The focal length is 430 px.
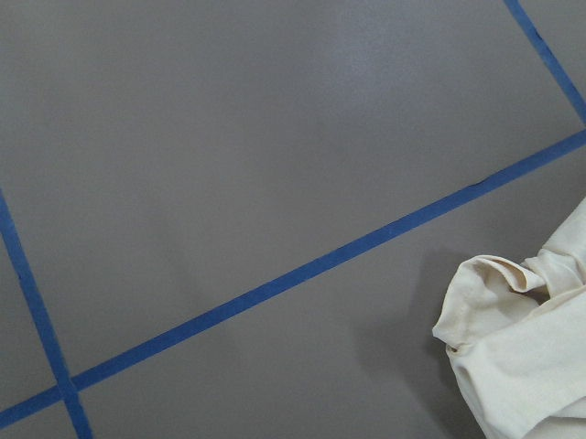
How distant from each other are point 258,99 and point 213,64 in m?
0.042

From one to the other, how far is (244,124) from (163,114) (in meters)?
0.058

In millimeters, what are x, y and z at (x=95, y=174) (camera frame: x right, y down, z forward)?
(-137, -33, 295)

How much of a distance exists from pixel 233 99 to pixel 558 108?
0.232 m

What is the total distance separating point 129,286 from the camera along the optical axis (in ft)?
0.925

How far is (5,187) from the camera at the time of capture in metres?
0.293

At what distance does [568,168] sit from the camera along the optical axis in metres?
0.296

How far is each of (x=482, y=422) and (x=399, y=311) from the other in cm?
8.3

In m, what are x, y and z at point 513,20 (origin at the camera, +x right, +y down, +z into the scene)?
(0.163, -0.150, 0.315)

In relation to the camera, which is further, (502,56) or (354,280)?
(502,56)

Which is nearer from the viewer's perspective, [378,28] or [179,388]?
[179,388]

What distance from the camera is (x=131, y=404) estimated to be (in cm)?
27.0

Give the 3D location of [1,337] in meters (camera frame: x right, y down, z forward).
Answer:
(-0.191, 0.075, 0.277)

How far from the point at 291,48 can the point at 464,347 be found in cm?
23.6

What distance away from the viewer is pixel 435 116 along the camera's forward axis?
0.302 m

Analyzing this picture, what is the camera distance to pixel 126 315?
0.915 ft

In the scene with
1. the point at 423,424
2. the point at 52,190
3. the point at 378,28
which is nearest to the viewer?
the point at 423,424

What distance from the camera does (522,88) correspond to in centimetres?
30.6

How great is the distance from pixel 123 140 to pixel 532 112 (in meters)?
0.290

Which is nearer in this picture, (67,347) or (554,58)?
(67,347)

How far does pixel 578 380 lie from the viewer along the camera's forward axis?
267 millimetres

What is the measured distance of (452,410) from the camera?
0.269 metres

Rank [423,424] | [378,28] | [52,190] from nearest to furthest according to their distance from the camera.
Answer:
[423,424] → [52,190] → [378,28]
